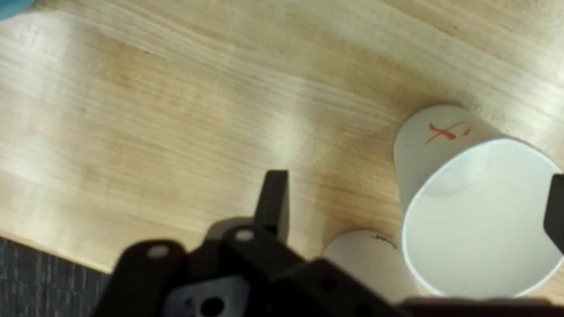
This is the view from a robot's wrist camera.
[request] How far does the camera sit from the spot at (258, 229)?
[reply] Around 12.0 centimetres.
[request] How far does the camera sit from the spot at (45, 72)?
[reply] Around 27.9 centimetres.
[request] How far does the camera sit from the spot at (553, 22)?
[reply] Around 24.2 centimetres.
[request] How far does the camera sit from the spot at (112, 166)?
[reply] Around 30.0 centimetres.
